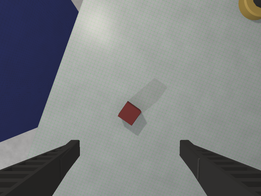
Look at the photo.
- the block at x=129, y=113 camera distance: 0.323 m
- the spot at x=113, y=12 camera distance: 0.351 m
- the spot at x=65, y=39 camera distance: 0.814 m
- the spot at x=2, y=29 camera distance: 0.457 m
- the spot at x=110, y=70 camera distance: 0.359 m
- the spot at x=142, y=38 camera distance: 0.355 m
